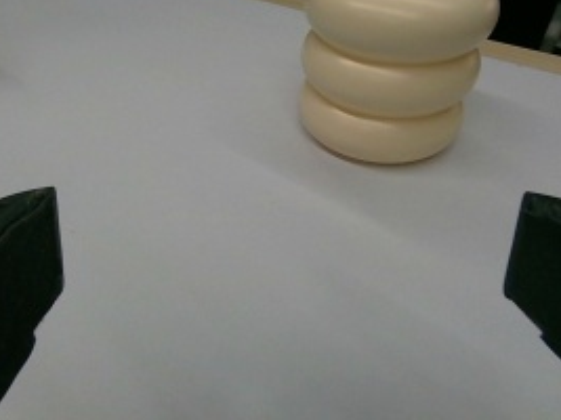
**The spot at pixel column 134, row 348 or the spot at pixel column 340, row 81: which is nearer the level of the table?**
spot at pixel column 134, row 348

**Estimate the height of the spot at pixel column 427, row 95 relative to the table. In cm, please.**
5.0

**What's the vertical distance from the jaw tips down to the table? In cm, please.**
9.6

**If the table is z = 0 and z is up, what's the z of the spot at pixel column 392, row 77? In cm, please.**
5.9

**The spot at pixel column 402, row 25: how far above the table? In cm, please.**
8.6

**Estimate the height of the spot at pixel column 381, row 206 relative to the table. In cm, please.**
0.0

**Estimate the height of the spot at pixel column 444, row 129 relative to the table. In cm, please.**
2.4

